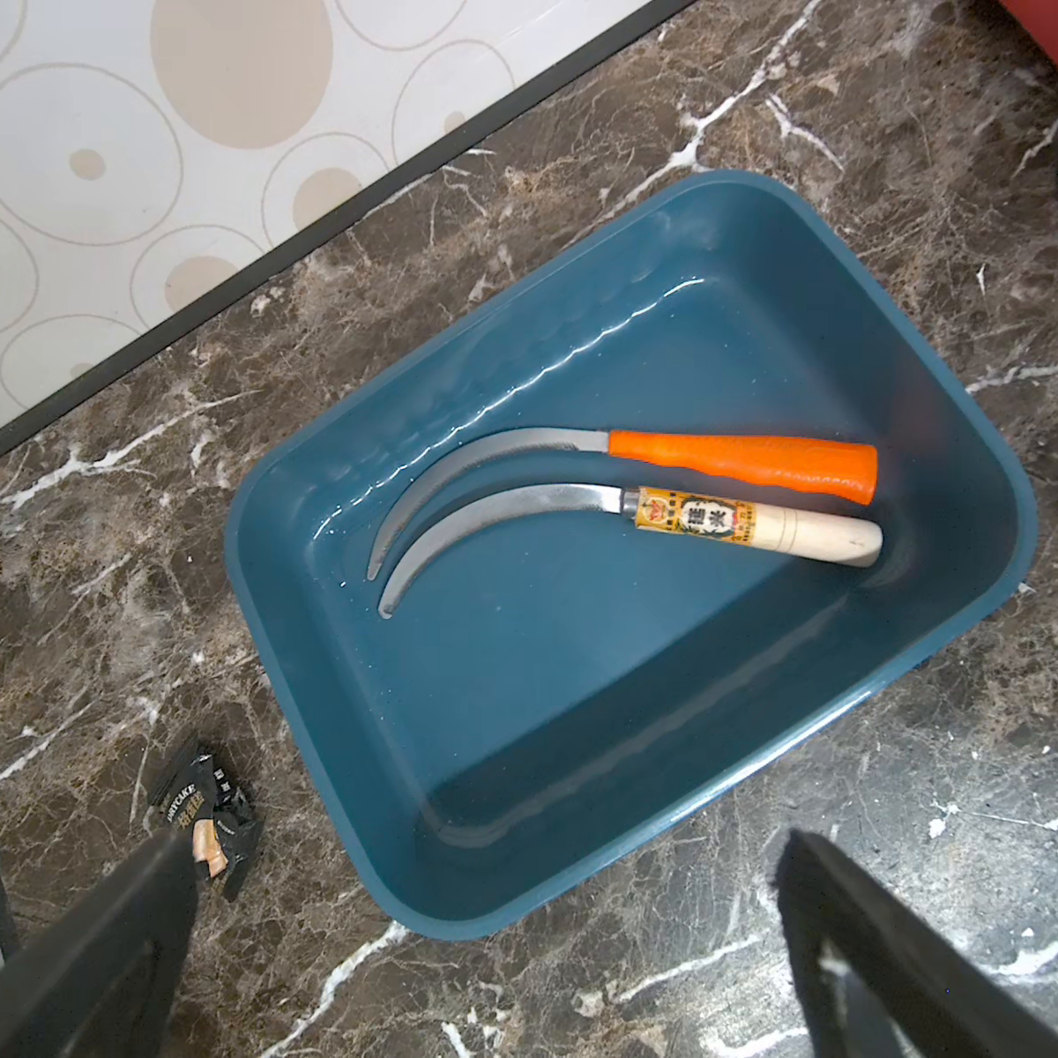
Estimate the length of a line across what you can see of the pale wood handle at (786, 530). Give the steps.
Actual span ≈ 12.7 cm
Endpoints: (637, 507), (881, 546)
Span in pixels = √((881 − 637)² + (546 − 507)²) = 247 px
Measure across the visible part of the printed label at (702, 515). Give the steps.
Actual span ≈ 6.1 cm
Endpoints: (639, 506), (753, 524)
Span in pixels = √((753 − 639)² + (524 − 506)²) = 115 px
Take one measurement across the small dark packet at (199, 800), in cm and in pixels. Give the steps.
Actual span ≈ 7.6 cm
Endpoints: (170, 760), (249, 869)
Span in pixels = √((249 − 170)² + (869 − 760)²) = 135 px
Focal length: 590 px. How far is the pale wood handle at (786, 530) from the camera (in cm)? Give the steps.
Distance from the camera = focal length × actual span / span in pixels = 590 × 12.7 / 247 = 30.3 cm
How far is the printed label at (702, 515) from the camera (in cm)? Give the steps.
Distance from the camera = focal length × actual span / span in pixels = 590 × 6.1 / 115 = 31.3 cm
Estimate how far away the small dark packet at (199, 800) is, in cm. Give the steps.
Distance from the camera = focal length × actual span / span in pixels = 590 × 7.6 / 135 = 33.2 cm
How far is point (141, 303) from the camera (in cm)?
43.6
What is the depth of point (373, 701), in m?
0.35
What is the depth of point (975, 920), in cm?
29.8
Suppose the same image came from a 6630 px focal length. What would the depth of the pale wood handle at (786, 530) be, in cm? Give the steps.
Distance from the camera = focal length × actual span / span in pixels = 6630 × 12.7 / 247 = 340.9 cm
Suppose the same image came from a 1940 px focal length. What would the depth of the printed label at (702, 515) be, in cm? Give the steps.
Distance from the camera = focal length × actual span / span in pixels = 1940 × 6.1 / 115 = 102.9 cm
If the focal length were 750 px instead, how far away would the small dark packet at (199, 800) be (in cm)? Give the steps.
Distance from the camera = focal length × actual span / span in pixels = 750 × 7.6 / 135 = 42.2 cm
